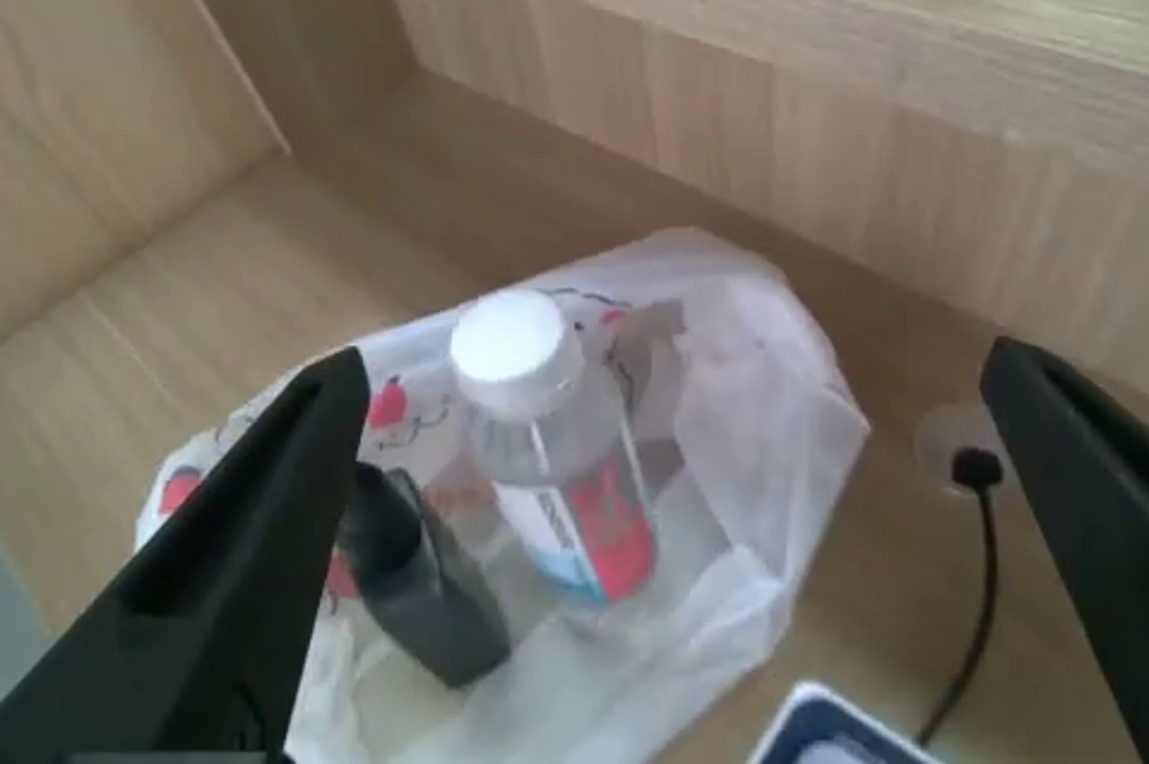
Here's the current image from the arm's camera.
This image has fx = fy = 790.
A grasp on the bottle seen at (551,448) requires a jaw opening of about 2 inches.
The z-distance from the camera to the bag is 13 inches.
